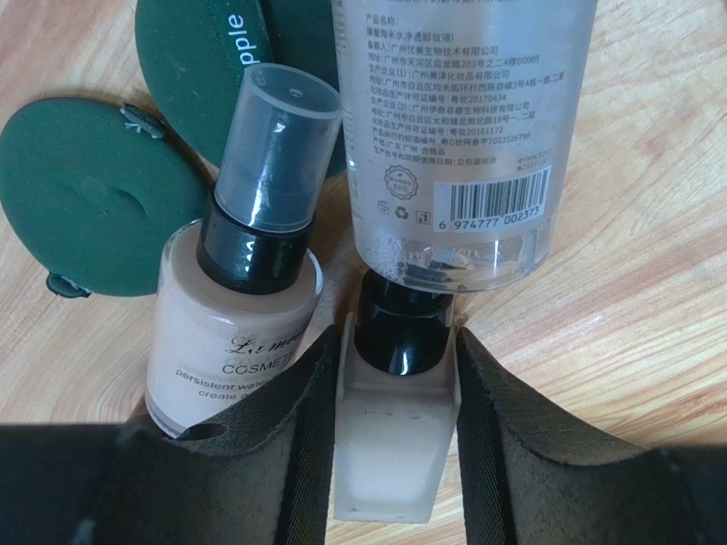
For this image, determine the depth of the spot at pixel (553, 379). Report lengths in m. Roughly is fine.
0.16

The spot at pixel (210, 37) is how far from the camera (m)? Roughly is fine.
0.10

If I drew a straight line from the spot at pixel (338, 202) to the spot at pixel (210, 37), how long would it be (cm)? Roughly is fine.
5

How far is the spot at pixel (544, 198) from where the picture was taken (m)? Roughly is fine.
0.09

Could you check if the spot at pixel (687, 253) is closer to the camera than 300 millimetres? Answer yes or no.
yes

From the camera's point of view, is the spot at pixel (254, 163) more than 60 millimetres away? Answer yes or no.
yes

